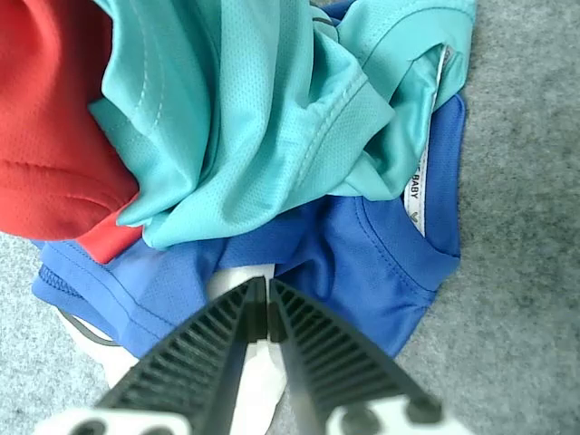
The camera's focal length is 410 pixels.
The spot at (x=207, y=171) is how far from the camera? 14.7 cm
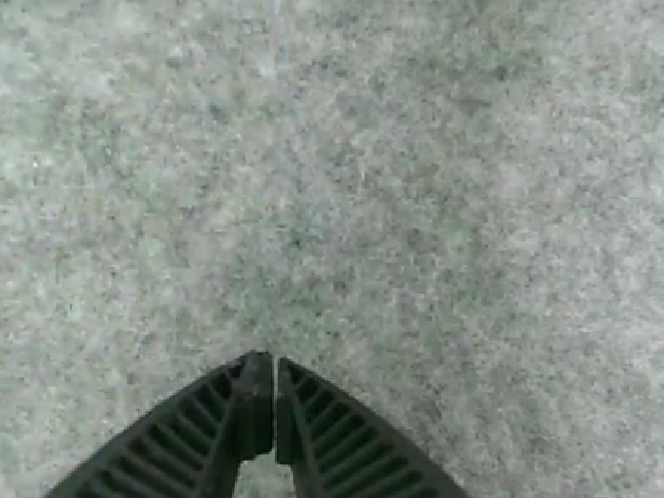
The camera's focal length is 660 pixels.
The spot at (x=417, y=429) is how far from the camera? 13.9 cm
